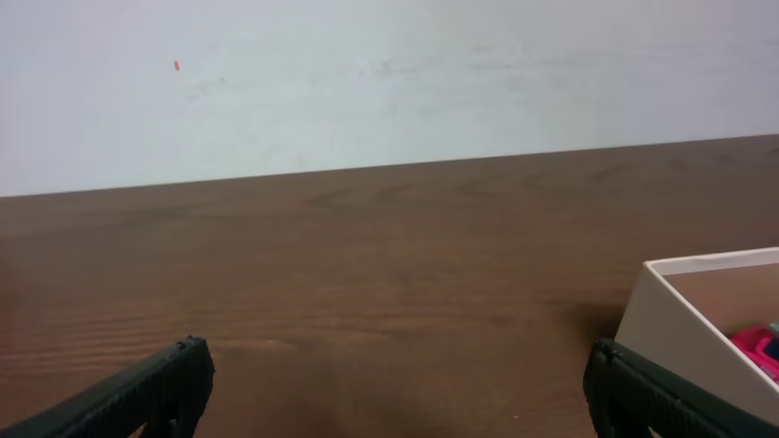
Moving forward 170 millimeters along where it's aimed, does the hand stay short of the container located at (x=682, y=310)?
nope
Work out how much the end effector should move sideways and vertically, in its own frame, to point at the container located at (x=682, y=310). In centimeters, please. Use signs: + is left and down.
[-15.0, 5.9]
